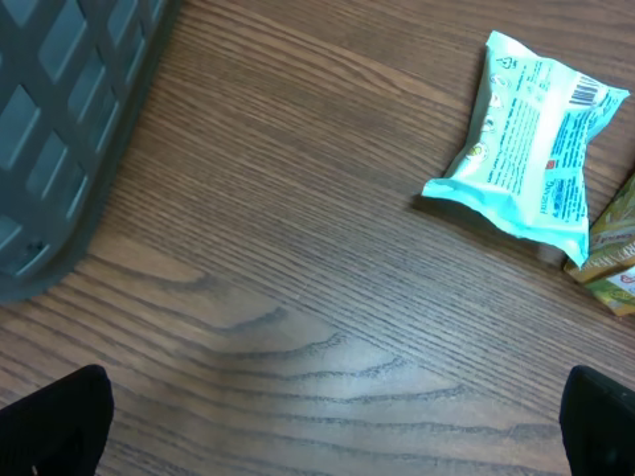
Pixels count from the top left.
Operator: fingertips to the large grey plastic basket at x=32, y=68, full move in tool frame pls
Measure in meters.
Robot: 0.085 m to the left, 0.063 m up and 0.060 m forward
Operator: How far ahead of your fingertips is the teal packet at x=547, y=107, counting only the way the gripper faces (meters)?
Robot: 0.171 m
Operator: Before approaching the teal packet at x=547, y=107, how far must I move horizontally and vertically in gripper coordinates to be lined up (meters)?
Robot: 0.119 m to the right and 0.034 m up
